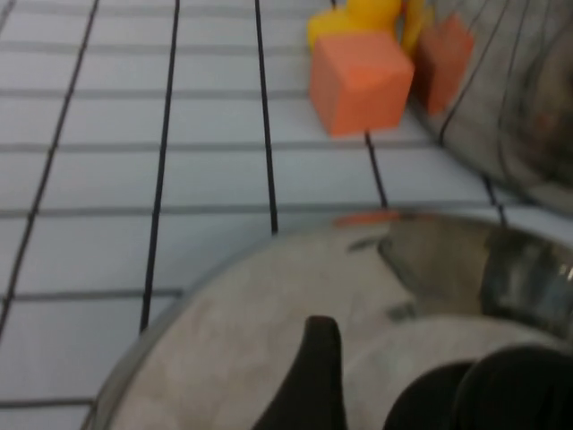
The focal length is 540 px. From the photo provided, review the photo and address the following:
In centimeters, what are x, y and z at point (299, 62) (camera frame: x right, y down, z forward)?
(1.0, -9.3, 31.5)

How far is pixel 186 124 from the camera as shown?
0.891 feet

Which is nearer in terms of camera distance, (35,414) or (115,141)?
(35,414)

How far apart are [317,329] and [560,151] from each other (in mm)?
168

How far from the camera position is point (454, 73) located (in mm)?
242

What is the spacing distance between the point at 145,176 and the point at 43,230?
0.049 metres

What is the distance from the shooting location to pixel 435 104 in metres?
0.262

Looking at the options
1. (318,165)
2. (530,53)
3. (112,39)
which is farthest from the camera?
(112,39)

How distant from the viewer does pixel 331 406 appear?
7.8 centimetres

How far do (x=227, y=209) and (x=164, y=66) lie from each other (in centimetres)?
11.7

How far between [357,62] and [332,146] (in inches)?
1.61

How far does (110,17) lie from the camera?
0.339 m

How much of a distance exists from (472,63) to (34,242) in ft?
0.638

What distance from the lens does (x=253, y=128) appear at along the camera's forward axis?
0.893ft

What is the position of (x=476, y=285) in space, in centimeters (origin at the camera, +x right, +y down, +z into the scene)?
(6.6, 2.1, 18.5)

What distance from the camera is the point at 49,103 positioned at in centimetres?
27.8

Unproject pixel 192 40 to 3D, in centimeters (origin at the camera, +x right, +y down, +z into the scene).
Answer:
(-5.4, -10.9, 32.5)

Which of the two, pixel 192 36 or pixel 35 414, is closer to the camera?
pixel 35 414

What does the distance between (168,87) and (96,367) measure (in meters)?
0.165

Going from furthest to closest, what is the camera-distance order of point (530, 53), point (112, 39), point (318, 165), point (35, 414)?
point (112, 39) > point (318, 165) > point (530, 53) > point (35, 414)

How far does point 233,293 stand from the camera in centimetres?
16.6

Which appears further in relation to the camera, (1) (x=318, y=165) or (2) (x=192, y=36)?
(2) (x=192, y=36)

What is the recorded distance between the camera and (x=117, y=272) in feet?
0.683
